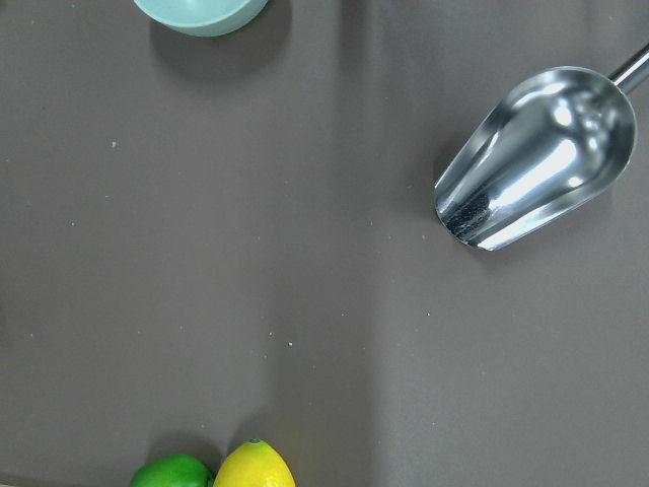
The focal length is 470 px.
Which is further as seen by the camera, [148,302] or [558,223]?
[148,302]

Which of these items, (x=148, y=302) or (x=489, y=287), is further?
(x=148, y=302)

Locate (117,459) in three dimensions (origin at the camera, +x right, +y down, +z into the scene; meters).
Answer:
(-0.188, 0.196, 0.422)

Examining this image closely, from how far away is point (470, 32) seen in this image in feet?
1.27

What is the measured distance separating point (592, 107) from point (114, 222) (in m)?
0.41

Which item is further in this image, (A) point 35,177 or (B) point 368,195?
(A) point 35,177

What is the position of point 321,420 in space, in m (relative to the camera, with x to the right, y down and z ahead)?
(-0.003, 0.149, 0.392)

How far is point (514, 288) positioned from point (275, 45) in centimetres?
29.0

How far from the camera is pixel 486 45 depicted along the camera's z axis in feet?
1.26

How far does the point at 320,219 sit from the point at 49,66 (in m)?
0.31

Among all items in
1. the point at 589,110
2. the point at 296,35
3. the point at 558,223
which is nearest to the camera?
the point at 589,110

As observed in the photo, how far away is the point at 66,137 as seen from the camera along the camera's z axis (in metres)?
0.45

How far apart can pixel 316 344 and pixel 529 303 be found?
17.4cm

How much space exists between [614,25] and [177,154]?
0.38m

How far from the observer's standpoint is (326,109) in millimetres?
404

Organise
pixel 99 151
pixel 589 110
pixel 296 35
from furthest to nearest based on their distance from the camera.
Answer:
pixel 99 151, pixel 296 35, pixel 589 110

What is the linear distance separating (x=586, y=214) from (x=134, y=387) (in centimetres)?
40.9

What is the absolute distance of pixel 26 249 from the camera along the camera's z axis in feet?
1.47

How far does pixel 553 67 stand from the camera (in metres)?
0.37

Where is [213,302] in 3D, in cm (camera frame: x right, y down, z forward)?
(-9.9, 5.4, 41.3)

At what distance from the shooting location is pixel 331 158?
401mm

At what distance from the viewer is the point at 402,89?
15.50 inches

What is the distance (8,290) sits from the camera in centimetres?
44.9
